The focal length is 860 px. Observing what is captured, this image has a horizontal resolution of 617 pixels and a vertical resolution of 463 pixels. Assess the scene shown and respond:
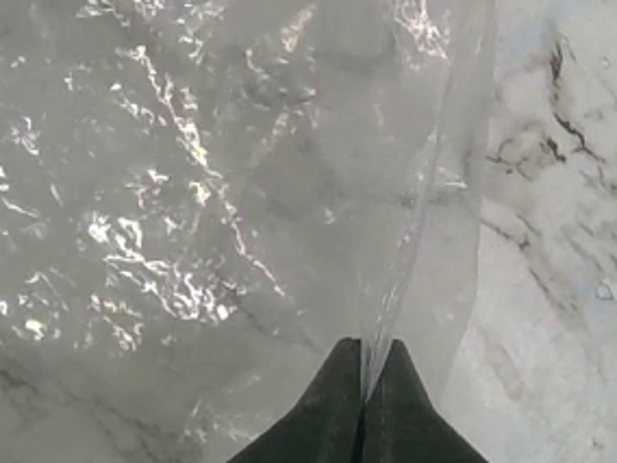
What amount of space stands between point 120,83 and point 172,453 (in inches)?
3.27

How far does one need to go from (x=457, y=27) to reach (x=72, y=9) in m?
0.087

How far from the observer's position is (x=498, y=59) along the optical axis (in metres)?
0.203

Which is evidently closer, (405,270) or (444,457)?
(444,457)

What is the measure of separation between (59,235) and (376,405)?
0.107 metres

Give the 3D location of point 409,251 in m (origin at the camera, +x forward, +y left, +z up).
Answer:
(0.201, -0.024, -0.005)

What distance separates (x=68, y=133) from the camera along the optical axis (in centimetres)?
19.4

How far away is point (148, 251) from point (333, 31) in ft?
0.215

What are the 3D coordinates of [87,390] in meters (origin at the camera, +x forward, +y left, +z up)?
(0.193, 0.048, -0.035)

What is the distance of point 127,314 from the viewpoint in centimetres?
19.4

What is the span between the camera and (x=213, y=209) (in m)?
0.196

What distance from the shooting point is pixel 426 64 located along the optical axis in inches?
7.94

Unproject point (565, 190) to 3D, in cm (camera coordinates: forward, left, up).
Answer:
(20.5, -6.3, 1.0)

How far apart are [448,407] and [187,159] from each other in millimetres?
84

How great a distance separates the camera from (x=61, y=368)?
0.633ft

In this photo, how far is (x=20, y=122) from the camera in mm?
193

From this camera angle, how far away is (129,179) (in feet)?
0.639

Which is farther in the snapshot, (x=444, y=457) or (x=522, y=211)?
(x=522, y=211)

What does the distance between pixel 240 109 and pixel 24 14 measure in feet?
0.164

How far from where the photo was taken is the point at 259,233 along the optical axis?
0.197 meters
